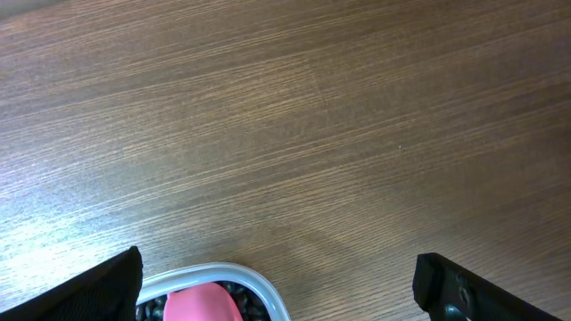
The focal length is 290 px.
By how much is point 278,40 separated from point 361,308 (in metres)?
0.263

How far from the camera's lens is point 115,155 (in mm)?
272

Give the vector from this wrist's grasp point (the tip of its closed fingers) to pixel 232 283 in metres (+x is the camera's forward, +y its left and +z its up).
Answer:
(0.111, 0.036, -0.053)

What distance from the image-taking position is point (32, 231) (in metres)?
0.262

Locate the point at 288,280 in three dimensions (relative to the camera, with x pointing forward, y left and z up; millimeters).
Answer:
(255, -5, -107)

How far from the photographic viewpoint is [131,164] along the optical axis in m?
0.271

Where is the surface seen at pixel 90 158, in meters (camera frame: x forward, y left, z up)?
(0.272, 0.182, 0.002)

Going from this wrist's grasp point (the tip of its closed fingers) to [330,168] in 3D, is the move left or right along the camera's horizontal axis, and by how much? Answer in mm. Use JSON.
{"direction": "right", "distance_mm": 45}

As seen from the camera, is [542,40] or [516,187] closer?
[516,187]

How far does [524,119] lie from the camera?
27.8cm

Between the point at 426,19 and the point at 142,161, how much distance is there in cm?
31.6

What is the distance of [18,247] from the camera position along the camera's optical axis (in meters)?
0.260

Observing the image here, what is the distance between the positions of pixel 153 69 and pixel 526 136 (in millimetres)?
370

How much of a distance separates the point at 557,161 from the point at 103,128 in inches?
17.09

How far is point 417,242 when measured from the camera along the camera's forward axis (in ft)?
0.853

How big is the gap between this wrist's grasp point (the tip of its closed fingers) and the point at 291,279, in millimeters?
176

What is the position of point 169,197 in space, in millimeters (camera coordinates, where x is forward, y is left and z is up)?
(266, 104, -35)

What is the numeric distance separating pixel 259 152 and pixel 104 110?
0.513 feet

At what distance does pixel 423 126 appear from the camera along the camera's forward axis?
276mm

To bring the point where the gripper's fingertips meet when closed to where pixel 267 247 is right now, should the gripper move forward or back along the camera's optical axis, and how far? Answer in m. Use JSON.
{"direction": "forward", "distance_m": 0.165}

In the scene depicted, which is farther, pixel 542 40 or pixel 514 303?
pixel 542 40

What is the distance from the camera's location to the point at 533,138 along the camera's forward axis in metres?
0.275

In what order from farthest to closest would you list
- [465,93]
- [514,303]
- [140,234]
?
[465,93] → [140,234] → [514,303]

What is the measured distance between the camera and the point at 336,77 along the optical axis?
284 millimetres

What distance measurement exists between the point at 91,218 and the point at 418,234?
0.300m

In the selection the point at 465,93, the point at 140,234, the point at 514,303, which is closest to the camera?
the point at 514,303
